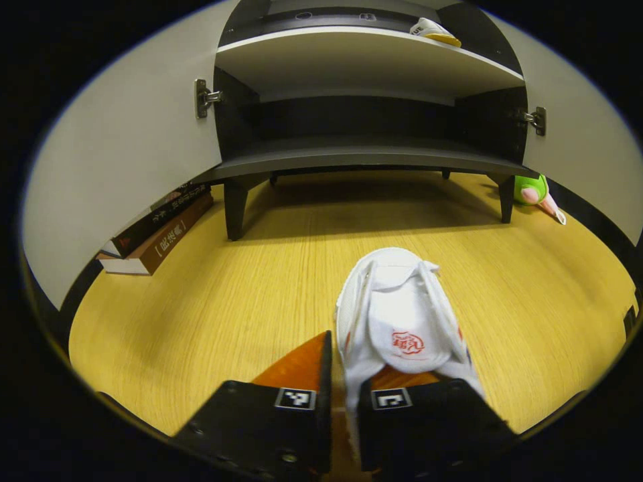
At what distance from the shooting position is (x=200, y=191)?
0.392m

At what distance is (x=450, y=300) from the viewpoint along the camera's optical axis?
0.574 feet

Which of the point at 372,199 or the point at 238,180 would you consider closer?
the point at 238,180

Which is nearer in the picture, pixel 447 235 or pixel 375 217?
pixel 447 235

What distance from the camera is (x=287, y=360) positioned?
0.107 m

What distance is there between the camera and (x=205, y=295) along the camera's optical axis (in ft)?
0.726

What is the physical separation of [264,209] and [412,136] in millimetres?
342

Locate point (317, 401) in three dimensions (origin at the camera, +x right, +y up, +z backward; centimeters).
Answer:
(-0.5, -7.5, -6.5)

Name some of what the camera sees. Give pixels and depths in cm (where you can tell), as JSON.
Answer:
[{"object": "white shoe", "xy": [400, 320], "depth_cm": 15.1}, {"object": "shelf", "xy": [357, 57]}, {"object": "wooden floor", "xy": [243, 280], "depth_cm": 23.9}]

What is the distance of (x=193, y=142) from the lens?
170 millimetres

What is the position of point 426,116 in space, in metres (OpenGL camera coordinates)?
(0.234, 0.338, -0.378)

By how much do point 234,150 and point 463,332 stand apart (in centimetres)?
39.0

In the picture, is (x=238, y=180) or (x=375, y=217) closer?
(x=238, y=180)

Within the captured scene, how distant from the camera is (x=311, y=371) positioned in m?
0.094

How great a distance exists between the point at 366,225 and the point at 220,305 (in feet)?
0.767

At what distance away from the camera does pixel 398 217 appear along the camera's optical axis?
0.323 metres

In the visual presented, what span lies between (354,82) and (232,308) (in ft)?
1.663

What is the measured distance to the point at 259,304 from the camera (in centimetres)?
20.7
